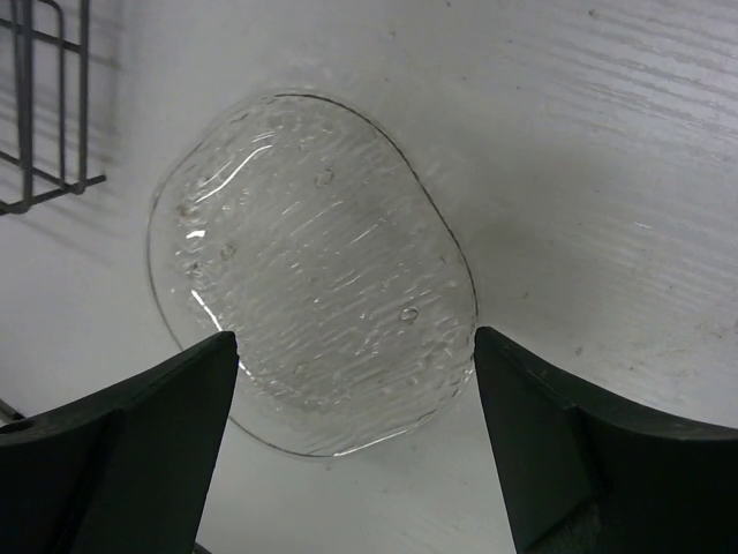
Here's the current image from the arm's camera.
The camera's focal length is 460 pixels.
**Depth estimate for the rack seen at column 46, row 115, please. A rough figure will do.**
24 cm

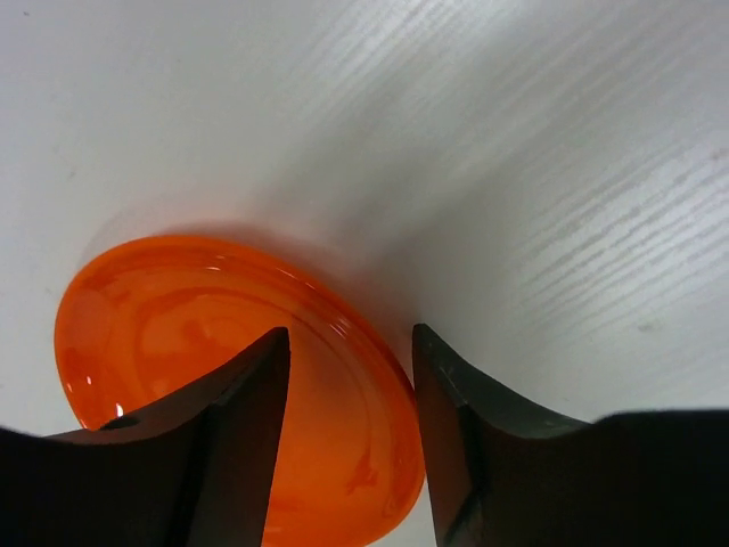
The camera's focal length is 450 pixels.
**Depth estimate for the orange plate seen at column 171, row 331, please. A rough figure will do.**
16 cm

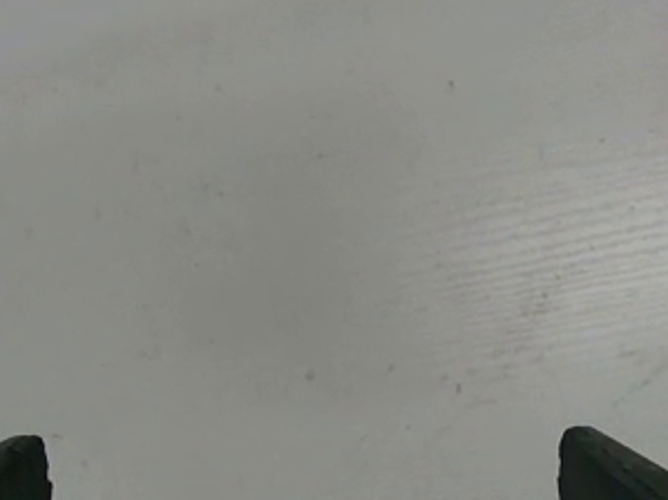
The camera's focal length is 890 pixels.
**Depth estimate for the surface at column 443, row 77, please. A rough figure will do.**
36 cm

